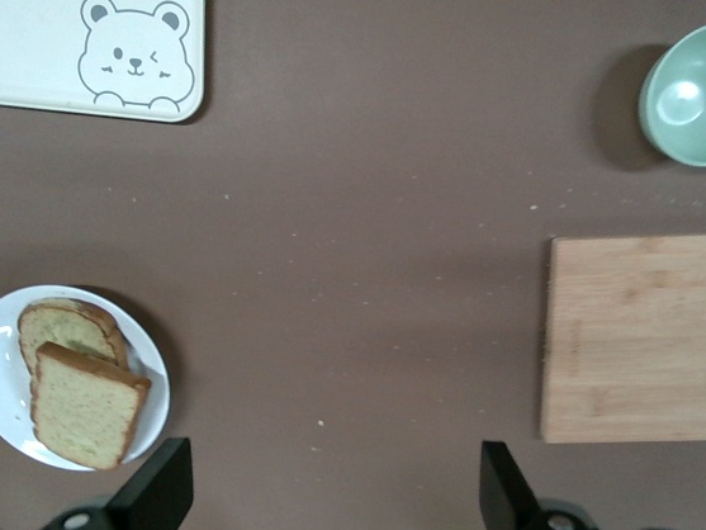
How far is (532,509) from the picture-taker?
11.2cm

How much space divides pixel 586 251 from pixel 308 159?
30.2cm

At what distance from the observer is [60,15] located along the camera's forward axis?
1.628ft

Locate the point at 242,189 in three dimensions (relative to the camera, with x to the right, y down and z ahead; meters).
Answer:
(-0.115, -0.079, 0.522)

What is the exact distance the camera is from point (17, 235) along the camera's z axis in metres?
0.552

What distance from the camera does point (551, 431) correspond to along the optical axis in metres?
0.544

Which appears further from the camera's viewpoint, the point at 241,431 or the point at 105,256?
the point at 241,431

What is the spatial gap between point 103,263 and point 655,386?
0.627 meters

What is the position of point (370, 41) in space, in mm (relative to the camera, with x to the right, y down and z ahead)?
(18, -218, 479)

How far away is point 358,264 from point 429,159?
13.3cm

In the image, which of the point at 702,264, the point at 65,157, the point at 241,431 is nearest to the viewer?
the point at 702,264

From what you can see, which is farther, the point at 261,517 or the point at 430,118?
the point at 261,517

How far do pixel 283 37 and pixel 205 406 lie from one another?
417 millimetres

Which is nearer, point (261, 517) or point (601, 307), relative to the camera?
point (601, 307)

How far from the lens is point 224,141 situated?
51.2cm

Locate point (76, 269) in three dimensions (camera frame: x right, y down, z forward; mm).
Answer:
(-308, 5, 557)

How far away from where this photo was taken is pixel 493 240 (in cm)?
51.2

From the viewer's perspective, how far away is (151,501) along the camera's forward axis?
0.123 m

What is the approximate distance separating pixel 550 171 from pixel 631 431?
0.310 metres

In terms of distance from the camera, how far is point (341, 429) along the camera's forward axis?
57.8cm

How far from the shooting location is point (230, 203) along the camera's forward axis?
1.727 feet

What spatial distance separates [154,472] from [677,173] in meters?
0.541

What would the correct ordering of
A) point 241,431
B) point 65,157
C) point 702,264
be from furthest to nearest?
point 241,431 → point 65,157 → point 702,264
